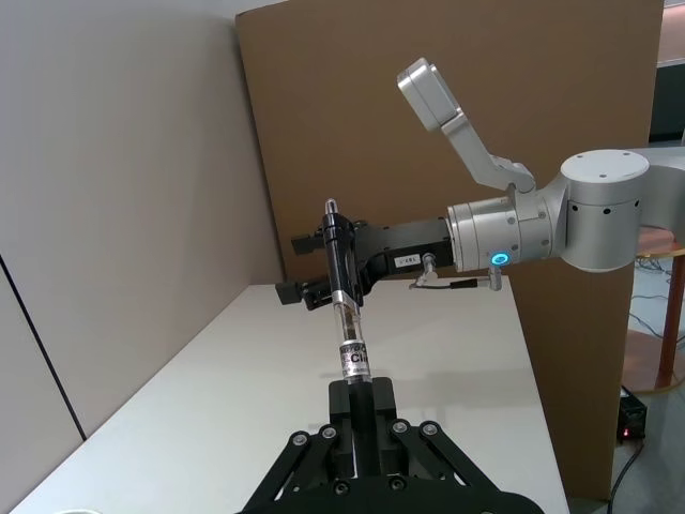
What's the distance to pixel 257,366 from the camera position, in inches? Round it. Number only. 23
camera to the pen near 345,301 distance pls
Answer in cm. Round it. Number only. 18
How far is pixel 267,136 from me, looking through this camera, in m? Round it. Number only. 0.86
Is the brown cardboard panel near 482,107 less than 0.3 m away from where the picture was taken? No
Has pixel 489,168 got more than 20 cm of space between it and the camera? Yes
